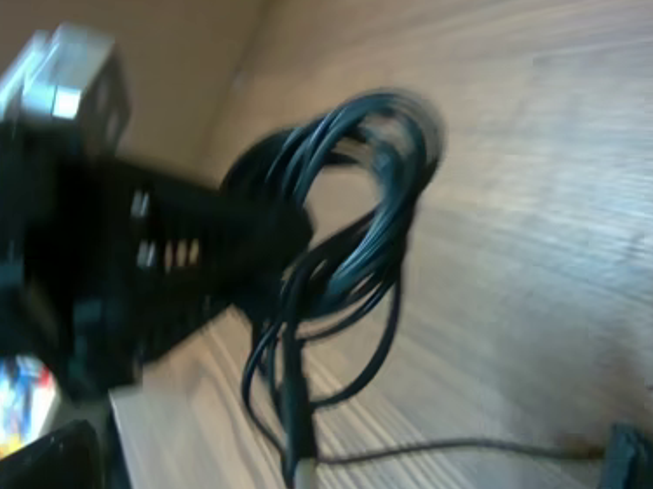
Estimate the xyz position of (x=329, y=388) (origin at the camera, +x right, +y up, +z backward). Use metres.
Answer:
(0.003, -0.099, -0.390)

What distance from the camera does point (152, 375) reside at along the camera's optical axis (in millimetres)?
730

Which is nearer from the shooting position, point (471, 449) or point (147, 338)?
point (147, 338)

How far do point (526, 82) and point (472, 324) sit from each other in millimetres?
144

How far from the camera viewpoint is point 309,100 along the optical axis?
58.5cm

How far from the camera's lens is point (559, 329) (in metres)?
0.251

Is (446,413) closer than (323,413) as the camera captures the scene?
Yes

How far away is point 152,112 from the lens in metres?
0.824

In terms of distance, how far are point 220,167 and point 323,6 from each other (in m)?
0.251

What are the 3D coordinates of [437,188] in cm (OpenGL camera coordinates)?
(7.2, 3.6, -36.0)

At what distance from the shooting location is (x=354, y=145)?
22.1cm

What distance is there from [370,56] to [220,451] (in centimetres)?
37.3

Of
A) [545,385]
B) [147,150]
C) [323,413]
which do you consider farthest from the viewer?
[147,150]

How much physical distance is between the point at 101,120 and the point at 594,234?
8.61 inches

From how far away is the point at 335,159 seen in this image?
223 mm

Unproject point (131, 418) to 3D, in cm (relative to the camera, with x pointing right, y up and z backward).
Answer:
(-25.0, -22.5, -74.3)

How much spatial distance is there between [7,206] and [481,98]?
0.277 metres

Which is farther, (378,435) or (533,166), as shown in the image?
(378,435)

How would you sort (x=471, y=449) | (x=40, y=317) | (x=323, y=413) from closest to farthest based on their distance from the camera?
(x=40, y=317) → (x=471, y=449) → (x=323, y=413)

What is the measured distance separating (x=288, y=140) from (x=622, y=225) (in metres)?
0.150

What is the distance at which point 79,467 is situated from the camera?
90mm

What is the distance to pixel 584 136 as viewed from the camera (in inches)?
10.78

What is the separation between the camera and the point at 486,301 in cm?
29.5
